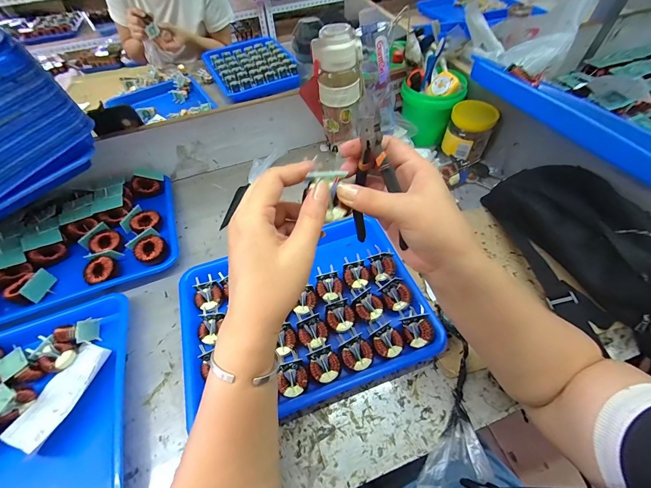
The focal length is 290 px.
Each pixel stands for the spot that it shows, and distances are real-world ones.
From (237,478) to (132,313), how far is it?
0.333 m

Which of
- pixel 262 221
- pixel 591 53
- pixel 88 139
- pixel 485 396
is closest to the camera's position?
pixel 262 221

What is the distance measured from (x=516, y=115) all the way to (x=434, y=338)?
427 mm

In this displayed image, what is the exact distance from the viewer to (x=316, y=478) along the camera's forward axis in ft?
1.067

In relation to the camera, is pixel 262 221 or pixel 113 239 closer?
pixel 262 221

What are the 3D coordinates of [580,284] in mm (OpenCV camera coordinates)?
(369, 58, 425)

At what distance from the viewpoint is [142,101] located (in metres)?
0.838

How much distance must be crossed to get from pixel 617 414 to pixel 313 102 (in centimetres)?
61.4

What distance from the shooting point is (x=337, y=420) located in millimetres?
357

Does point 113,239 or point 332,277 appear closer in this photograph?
point 332,277

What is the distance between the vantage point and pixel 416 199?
0.218 m

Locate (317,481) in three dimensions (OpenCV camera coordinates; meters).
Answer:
(-0.009, 0.262, 0.323)

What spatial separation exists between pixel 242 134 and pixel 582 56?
875 mm

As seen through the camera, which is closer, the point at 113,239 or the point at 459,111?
the point at 113,239

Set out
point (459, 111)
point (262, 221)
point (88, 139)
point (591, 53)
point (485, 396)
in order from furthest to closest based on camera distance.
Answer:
1. point (591, 53)
2. point (459, 111)
3. point (88, 139)
4. point (485, 396)
5. point (262, 221)

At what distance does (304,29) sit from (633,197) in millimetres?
602

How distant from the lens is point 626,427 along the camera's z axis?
0.214 metres

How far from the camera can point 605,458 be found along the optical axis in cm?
22.5

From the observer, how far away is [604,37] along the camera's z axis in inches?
29.25

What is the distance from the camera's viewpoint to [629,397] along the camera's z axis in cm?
22.8

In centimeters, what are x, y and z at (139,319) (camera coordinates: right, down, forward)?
(-28.8, 11.7, 45.3)

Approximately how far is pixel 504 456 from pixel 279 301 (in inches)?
43.25

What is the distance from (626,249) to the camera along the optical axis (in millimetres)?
372
